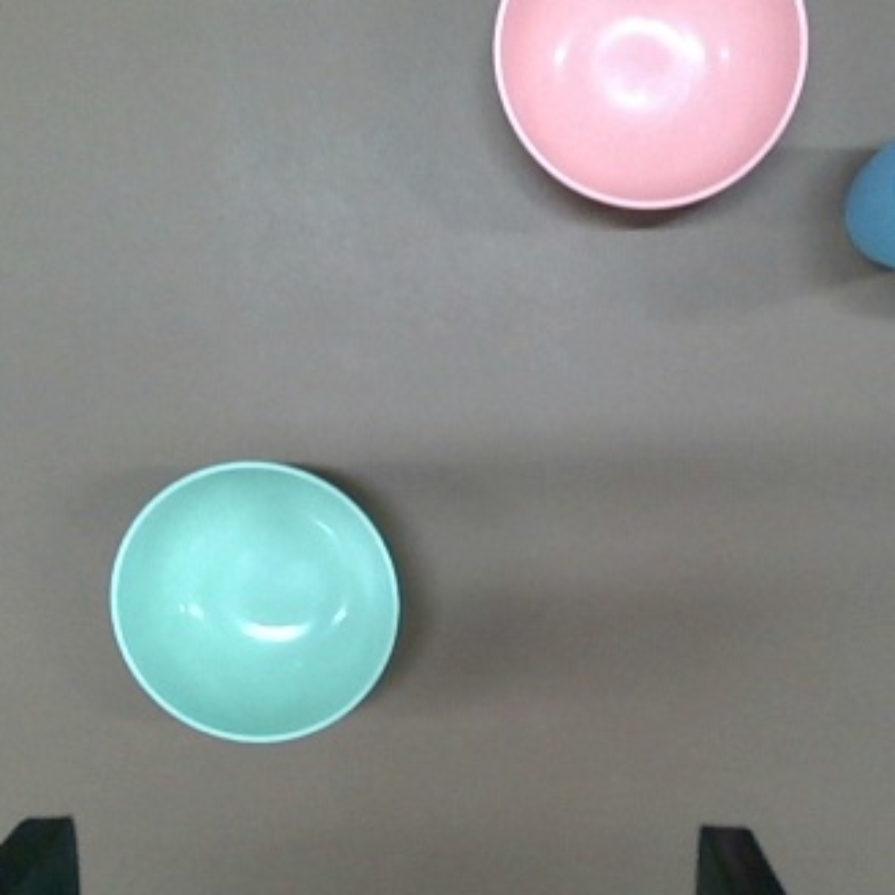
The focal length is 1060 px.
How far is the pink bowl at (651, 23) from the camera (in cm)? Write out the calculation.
Physical size ~ 13.3 cm
Opposite edges: (496, 46), (806, 46)
Size in the image = 806 - 496 = 310 px
Depth = focal length * physical size / size in the image = 1060 * 13.3 / 310 = 45.5 cm
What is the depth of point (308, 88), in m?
0.505
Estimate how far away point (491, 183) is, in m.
0.509
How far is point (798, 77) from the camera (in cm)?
44.7
